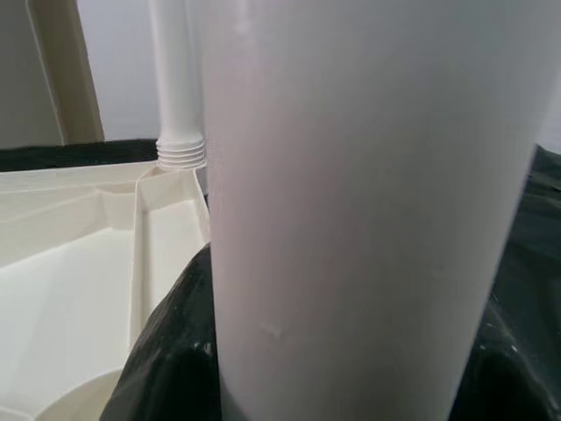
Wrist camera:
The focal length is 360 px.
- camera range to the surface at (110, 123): 0.433 metres
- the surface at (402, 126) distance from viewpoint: 0.047 metres
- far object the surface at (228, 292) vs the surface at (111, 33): the surface at (111, 33)
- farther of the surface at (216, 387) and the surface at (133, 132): the surface at (133, 132)
